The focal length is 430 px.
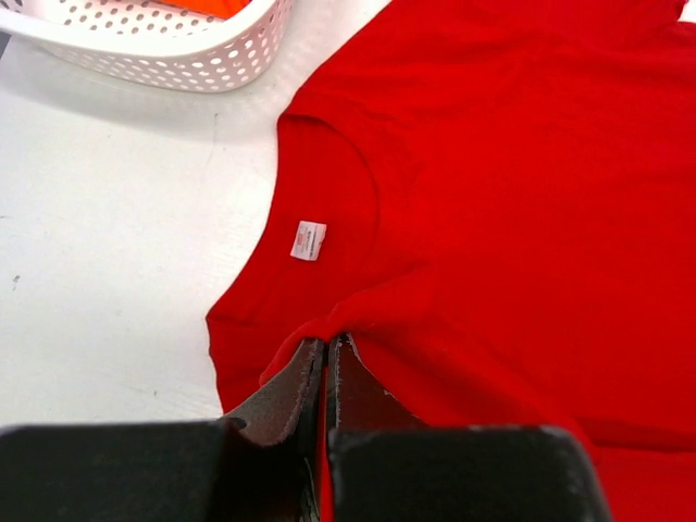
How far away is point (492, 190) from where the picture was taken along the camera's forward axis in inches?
11.92

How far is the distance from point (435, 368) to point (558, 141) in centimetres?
18.9

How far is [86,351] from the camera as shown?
288mm

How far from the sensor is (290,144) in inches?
12.08

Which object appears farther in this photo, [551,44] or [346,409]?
[551,44]

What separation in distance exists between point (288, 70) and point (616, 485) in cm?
36.2

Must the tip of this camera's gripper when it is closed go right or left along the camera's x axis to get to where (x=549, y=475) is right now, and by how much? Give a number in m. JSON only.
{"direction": "right", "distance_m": 0.023}

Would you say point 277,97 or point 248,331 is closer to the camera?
point 248,331

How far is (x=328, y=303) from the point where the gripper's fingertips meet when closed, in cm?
14.0

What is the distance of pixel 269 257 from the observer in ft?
0.969

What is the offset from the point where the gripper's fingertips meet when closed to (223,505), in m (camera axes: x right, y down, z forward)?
(-0.003, -0.005, -0.114)

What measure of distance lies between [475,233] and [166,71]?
233mm

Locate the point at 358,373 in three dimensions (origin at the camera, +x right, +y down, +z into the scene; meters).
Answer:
(0.001, 0.026, 0.102)

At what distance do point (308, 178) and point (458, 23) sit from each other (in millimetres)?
168

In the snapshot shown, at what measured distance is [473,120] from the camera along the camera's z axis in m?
0.311

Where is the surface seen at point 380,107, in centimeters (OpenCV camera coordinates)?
(1.8, -11.6, 31.1)

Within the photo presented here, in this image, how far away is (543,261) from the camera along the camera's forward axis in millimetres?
294

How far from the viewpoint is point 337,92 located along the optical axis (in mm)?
309

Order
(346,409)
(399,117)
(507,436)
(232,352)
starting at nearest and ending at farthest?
(507,436) < (346,409) < (232,352) < (399,117)

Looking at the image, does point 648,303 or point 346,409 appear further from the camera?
point 648,303

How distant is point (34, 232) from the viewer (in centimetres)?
30.2

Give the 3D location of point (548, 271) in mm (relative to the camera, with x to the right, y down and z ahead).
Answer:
(134, 5, 293)

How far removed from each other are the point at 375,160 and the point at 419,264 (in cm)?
8.2

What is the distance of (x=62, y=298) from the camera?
294mm

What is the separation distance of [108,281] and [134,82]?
15.4 centimetres

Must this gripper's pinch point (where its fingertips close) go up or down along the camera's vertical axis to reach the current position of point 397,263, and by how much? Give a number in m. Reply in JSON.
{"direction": "up", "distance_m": 0.025}

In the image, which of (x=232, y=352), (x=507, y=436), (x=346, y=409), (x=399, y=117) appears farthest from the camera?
(x=399, y=117)
